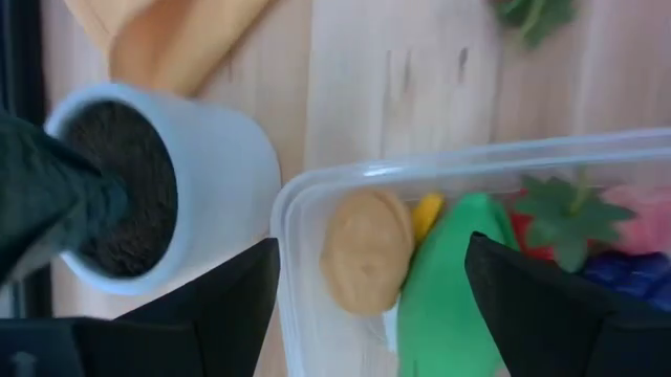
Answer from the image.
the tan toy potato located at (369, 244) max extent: 5.8 centimeters
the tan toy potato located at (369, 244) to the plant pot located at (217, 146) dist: 8.1 centimeters
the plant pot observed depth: 15.4 centimeters
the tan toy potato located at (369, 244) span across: 3.8 centimeters
